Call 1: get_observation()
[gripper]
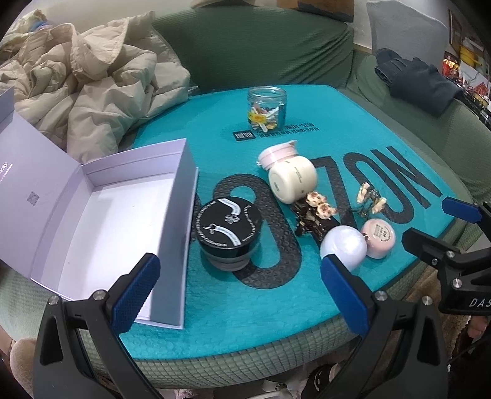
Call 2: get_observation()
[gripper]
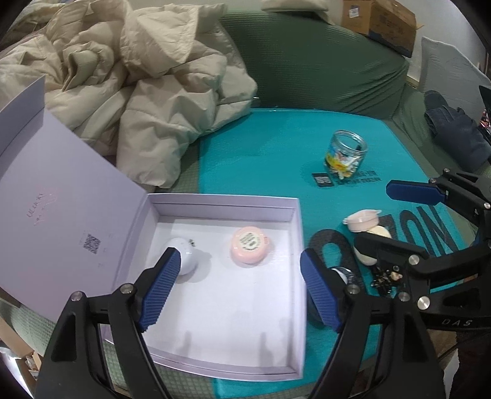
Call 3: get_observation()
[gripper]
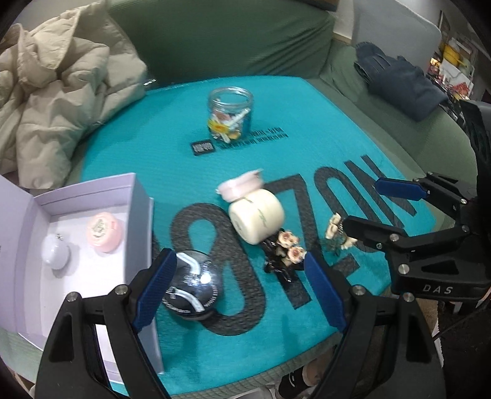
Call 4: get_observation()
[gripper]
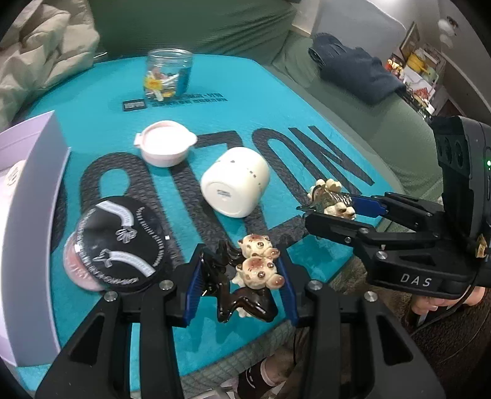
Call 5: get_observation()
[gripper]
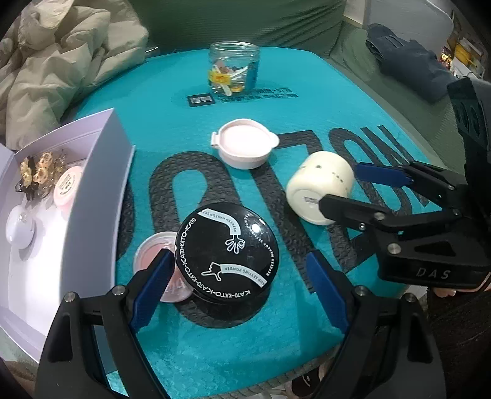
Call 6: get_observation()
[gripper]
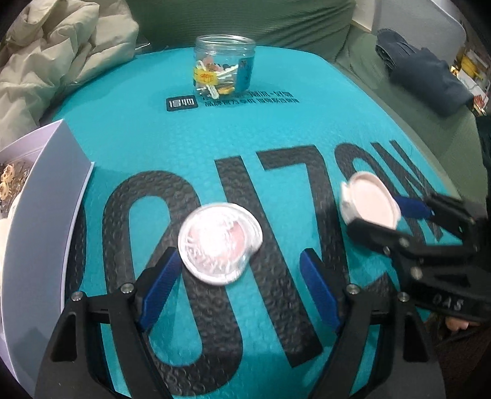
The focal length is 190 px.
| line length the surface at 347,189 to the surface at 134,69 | 41 centimeters |
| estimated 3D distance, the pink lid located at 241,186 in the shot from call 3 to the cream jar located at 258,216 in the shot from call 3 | 4 centimeters |
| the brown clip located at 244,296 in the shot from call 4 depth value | 8 centimeters |
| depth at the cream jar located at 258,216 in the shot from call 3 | 19 centimeters |
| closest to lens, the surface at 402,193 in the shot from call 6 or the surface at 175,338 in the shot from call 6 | The surface at 175,338 in the shot from call 6 |
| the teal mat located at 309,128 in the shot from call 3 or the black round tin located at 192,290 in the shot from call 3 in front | The black round tin |
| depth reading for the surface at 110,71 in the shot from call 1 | 33 centimeters |
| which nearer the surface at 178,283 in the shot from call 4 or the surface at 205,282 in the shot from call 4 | The surface at 178,283 in the shot from call 4 |
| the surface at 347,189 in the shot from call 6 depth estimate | 14 centimeters |
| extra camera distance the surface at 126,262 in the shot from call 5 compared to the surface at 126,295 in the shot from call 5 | 7 centimeters |
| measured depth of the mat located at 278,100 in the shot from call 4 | 38 centimeters |
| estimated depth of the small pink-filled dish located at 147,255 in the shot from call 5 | 13 centimeters |
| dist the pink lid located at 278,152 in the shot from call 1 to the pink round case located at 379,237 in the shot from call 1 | 16 centimeters |
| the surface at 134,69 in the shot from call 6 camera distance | 27 centimeters |
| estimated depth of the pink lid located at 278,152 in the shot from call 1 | 23 centimeters |
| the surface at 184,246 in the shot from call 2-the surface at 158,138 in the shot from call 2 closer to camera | The surface at 184,246 in the shot from call 2 |
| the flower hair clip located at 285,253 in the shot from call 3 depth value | 19 centimeters |
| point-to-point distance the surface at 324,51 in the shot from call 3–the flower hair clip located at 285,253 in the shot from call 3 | 79 centimeters |
